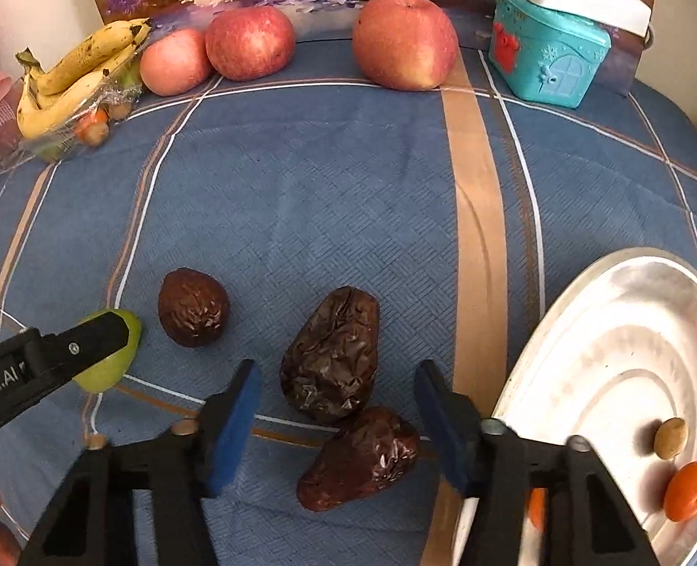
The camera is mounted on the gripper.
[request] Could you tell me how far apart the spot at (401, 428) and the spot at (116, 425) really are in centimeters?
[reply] 15.3
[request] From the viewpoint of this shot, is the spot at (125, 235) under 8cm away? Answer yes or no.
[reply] no
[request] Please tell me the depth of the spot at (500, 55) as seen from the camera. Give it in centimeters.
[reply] 18.1
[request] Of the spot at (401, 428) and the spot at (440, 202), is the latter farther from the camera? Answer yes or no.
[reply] yes
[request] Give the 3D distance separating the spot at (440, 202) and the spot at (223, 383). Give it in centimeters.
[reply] 13.7
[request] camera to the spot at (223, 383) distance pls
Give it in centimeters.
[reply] 13.4
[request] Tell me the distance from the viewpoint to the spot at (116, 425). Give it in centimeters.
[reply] 12.8
